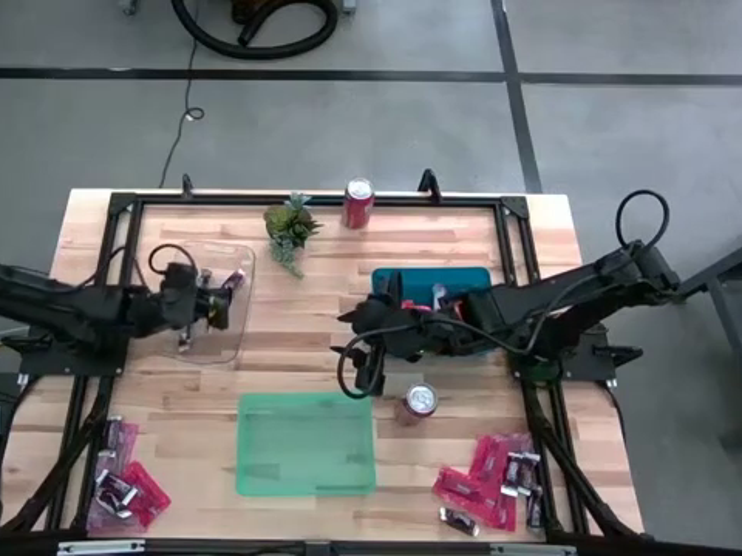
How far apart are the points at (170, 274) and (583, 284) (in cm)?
66.3
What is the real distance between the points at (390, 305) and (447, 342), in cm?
14.2
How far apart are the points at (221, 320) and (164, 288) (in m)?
0.164
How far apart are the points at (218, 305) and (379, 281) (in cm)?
29.2
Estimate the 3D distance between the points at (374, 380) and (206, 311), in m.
0.344
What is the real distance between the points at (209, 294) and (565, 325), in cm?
63.9
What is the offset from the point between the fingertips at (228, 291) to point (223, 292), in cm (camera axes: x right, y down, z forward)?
-0.6, 0.3, -2.1
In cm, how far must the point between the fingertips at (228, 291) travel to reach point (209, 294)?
7.7
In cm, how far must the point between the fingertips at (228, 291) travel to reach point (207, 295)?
8.1
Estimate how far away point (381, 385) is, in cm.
72.4
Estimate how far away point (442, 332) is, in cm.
63.1
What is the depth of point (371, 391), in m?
0.710
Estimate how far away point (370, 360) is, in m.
0.739
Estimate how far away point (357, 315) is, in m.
0.702
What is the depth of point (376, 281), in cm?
76.8
